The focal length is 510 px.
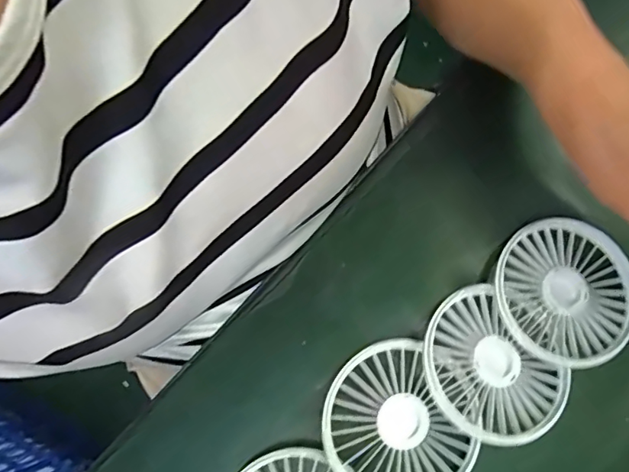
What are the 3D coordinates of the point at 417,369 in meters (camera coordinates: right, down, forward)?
(0.062, 0.080, 0.293)

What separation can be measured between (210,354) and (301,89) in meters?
0.170

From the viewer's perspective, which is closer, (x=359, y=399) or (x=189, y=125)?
(x=189, y=125)

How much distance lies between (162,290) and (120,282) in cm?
2.3

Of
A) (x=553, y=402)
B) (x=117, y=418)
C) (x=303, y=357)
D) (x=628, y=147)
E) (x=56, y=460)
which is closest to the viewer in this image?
(x=628, y=147)

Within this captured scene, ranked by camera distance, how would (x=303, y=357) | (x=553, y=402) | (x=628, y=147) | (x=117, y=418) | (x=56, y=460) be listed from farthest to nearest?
(x=117, y=418) > (x=56, y=460) > (x=303, y=357) > (x=553, y=402) > (x=628, y=147)

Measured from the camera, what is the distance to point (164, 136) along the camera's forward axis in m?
0.208

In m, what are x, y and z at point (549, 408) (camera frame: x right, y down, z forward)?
(0.134, 0.099, 0.266)

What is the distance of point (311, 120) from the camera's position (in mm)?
244

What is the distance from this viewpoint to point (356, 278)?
313 millimetres

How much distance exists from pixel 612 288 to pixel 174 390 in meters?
0.274

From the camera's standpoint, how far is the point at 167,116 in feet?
0.670

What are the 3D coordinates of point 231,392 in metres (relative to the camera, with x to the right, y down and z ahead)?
(-0.046, 0.093, 0.312)

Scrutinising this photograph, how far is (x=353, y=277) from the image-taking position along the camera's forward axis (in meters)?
0.314

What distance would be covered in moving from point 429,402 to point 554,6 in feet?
0.750

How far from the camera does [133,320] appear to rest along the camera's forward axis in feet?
0.843

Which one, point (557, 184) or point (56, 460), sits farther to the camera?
point (56, 460)

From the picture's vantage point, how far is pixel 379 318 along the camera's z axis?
304mm

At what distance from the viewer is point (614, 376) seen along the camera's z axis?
0.931 ft

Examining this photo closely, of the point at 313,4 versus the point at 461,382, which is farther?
the point at 461,382

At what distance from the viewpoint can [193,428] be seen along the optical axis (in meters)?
0.313

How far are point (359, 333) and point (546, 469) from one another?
0.469ft

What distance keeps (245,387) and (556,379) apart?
0.184 metres
